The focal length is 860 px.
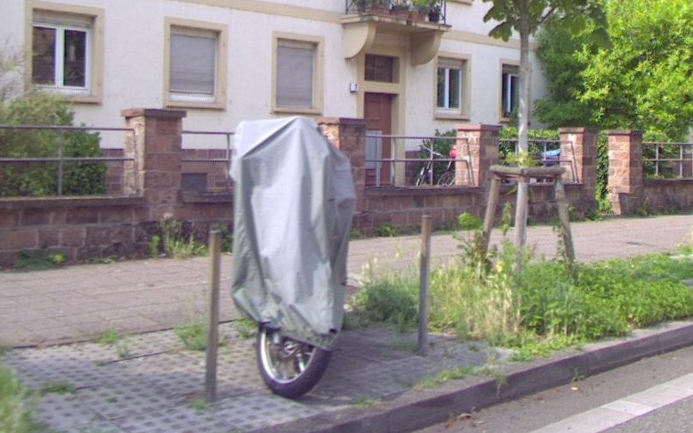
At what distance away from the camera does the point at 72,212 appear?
8805 millimetres

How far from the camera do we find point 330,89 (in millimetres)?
19213

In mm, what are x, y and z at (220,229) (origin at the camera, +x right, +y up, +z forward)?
(-689, -66, 4658)

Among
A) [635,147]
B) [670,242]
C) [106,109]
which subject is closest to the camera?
[670,242]

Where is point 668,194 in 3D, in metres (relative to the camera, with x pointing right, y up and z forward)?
(6.34, 0.45, 17.35)

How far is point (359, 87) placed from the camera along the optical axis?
1975 cm

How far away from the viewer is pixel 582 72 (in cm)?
2250

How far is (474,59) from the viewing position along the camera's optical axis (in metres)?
22.6

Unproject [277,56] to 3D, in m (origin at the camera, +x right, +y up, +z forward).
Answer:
(-1.49, 3.29, 18.05)

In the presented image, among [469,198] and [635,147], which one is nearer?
[469,198]

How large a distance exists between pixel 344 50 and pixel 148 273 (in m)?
12.0

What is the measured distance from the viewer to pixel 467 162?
44.5 feet

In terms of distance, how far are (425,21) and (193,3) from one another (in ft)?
19.3

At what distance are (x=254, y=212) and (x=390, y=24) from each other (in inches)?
602

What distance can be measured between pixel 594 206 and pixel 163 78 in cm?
828

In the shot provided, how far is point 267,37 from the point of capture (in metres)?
17.9

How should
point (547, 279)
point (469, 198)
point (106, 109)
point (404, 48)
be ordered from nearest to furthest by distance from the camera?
1. point (547, 279)
2. point (469, 198)
3. point (106, 109)
4. point (404, 48)

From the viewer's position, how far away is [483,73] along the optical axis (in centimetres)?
2295

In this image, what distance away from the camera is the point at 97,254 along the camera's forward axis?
352 inches

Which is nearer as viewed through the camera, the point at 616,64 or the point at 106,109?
the point at 106,109

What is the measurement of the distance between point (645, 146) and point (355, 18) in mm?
6643

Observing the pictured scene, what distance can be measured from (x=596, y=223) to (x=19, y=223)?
31.1ft

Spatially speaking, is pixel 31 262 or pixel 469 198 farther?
pixel 469 198
